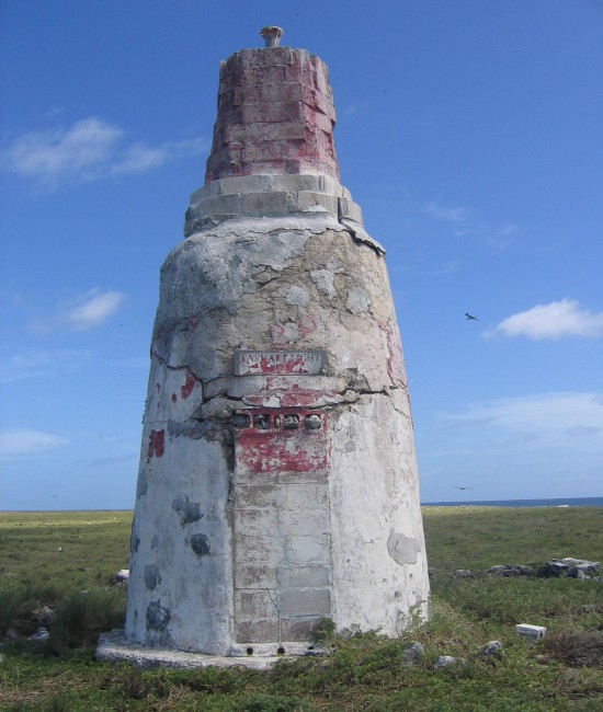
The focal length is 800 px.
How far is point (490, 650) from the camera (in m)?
5.996
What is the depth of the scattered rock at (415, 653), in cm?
579.3
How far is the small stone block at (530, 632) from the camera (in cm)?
678.5
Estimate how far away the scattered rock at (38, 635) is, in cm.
779.3
